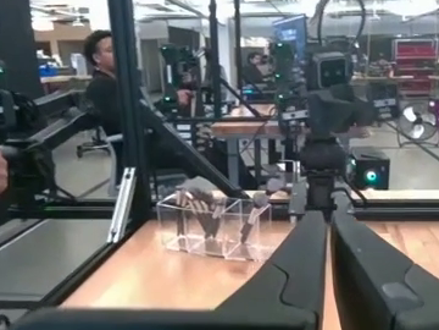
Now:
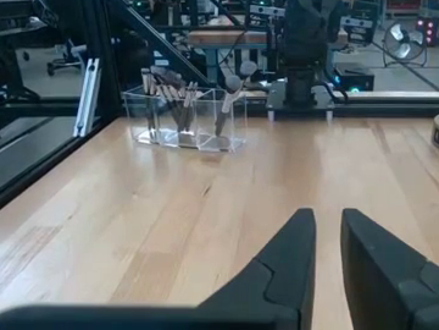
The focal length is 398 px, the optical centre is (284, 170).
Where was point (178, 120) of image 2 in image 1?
[206, 228]
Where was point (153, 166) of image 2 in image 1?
[181, 276]
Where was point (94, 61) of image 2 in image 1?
[130, 170]
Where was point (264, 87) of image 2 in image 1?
[285, 187]
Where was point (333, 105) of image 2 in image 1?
[353, 210]
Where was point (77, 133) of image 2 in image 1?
[111, 239]
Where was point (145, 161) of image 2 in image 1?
[174, 270]
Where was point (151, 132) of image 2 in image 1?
[180, 239]
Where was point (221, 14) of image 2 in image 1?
[242, 104]
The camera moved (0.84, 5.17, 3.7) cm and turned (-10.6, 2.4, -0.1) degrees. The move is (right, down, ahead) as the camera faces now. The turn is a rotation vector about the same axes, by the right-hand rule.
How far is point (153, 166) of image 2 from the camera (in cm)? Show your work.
Match in image 1: (181, 276)
Lens distortion: small
Without the rotation = (181, 276) rotated by (10.6, -2.4, 0.1) degrees = (166, 201)
Disparity in y = 201 - 166 = 35 px
Pixels from centre = 201 - 170 = 31 px
Depth = (focal length * move down - pixels from centre * move ahead) / disparity = (398 * 5.17 - 31 * 3.7) / 35 = (2057.66 - 114.7) / 35 = 1942.96 / 35 = 55.5 cm
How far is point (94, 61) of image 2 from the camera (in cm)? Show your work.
Match in image 1: (130, 170)
Lens distortion: small
Without the rotation = (130, 170) rotated by (10.6, -2.4, 0.1) degrees = (108, 95)
Disparity in y = 95 - 61 = 34 px
Pixels from centre = 95 - 170 = -75 px
Depth = (focal length * move down - pixels from centre * move ahead) / disparity = (398 * 5.17 - (-75) * 3.7) / 34 = (2057.66 - (-277.5)) / 34 = 2335.16 / 34 = 68.7 cm
